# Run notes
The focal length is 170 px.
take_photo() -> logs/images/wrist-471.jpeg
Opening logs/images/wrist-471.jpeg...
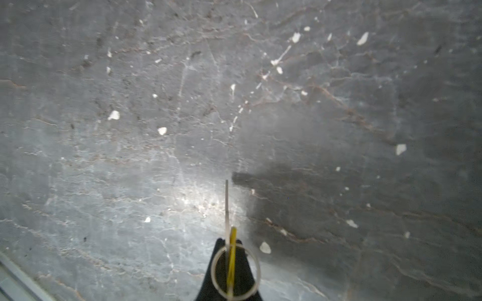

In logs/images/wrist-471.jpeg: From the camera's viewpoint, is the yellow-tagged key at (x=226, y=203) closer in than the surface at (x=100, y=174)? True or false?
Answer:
true
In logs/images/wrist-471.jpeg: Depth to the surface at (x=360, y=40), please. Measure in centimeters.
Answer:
around 9.7 cm
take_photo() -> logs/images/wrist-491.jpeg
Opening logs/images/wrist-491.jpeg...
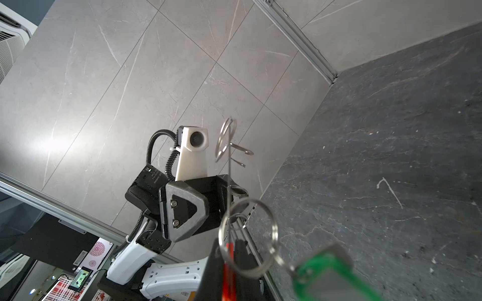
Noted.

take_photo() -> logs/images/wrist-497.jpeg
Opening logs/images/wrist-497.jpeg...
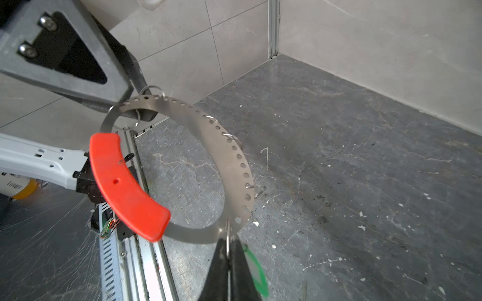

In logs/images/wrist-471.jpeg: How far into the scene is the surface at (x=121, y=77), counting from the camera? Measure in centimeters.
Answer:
around 14.7 cm
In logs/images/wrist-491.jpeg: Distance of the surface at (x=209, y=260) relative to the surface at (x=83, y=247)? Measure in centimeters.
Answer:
around 95.5 cm
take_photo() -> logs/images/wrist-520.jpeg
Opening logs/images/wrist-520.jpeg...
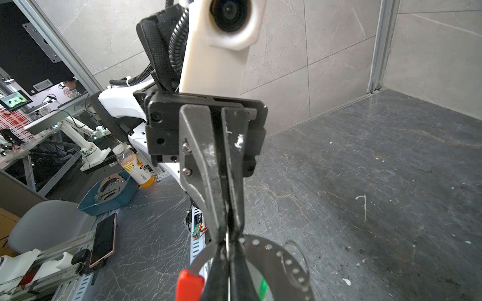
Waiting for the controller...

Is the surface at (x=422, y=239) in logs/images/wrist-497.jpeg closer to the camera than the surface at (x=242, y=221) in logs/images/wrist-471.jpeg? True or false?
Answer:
false
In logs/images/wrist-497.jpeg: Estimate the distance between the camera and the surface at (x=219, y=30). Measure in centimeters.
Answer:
around 64.8 cm
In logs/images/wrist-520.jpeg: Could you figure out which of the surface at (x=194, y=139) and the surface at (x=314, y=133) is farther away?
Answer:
the surface at (x=314, y=133)
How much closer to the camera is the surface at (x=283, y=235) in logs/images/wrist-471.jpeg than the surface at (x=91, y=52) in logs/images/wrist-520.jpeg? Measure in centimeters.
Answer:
41.7 cm
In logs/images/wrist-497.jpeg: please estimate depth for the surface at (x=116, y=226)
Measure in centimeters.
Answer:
around 41.1 cm
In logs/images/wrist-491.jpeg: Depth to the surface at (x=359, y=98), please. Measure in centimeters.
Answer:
around 52.8 cm
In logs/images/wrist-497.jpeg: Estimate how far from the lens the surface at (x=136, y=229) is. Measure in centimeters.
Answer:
around 9.1 cm
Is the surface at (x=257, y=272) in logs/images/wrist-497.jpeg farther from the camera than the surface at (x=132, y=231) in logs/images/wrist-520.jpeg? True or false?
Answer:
false
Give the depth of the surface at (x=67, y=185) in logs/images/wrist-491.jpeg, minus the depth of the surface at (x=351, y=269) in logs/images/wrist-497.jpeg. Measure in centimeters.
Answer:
32.4 cm
